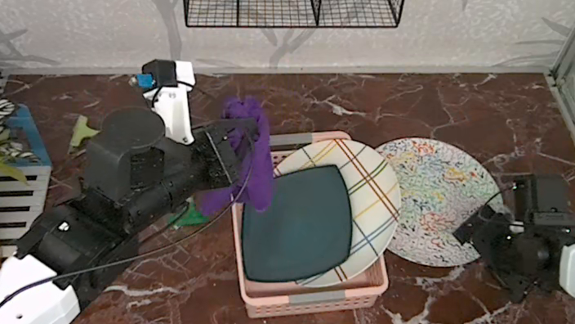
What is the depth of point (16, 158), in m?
0.818
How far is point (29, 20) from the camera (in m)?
1.176
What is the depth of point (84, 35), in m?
1.206
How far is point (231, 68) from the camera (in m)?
1.260
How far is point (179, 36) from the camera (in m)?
1.209
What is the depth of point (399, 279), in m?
0.947
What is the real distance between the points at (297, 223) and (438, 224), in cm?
23.3
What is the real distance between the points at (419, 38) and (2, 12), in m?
0.827
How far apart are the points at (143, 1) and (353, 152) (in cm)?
48.9
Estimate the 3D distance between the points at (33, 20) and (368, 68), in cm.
68.9
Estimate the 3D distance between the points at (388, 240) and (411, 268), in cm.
11.4
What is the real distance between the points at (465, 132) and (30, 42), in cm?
87.1
